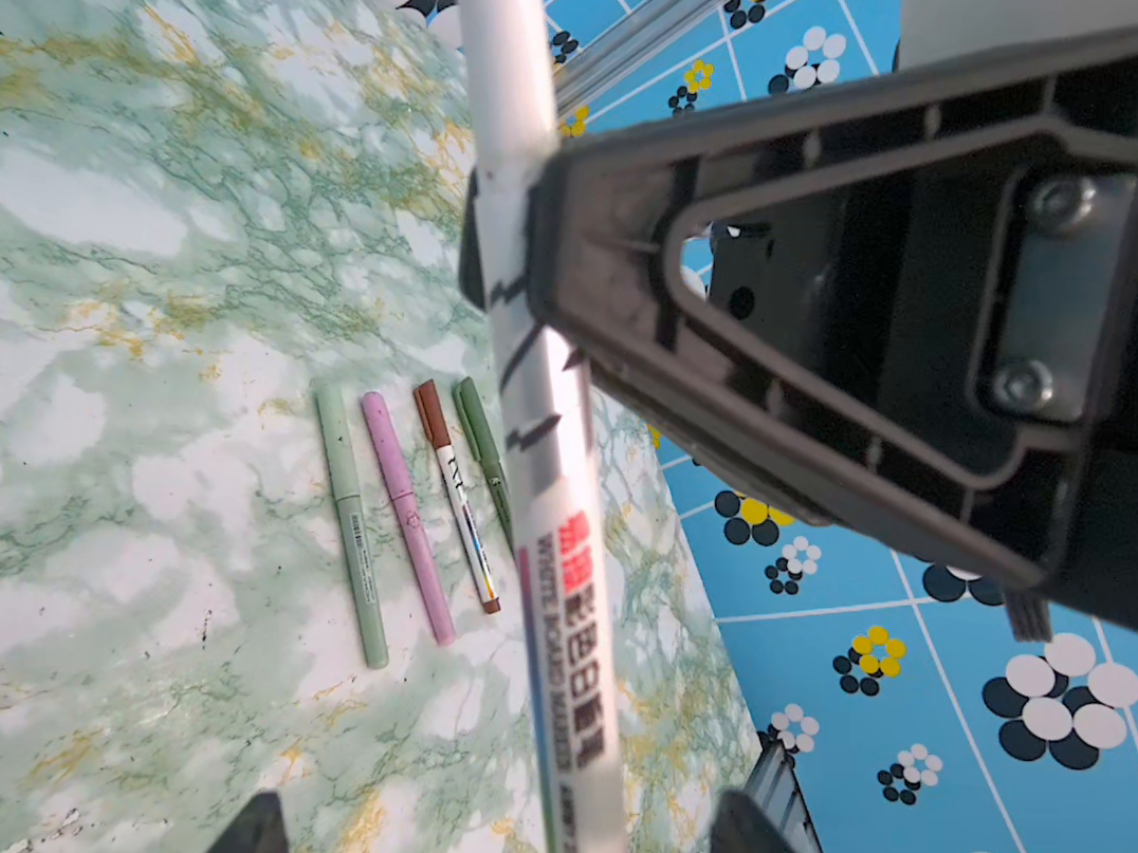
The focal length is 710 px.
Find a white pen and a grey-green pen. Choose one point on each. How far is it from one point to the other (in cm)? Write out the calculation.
White pen: pixel (547, 393), depth ≈ 7.3 cm
Grey-green pen: pixel (328, 397), depth ≈ 37.4 cm
Difference in the image plane ≈ 8.9 cm
Depth difference = 37.4 - 7.3 = 30.1 cm
Total distance = √(difference in the image plane² + depth difference²) = √(8.9² + 30.1²) = 31.4 cm
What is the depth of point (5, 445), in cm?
24.7
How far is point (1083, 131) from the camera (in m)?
0.082
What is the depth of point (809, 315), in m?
0.110
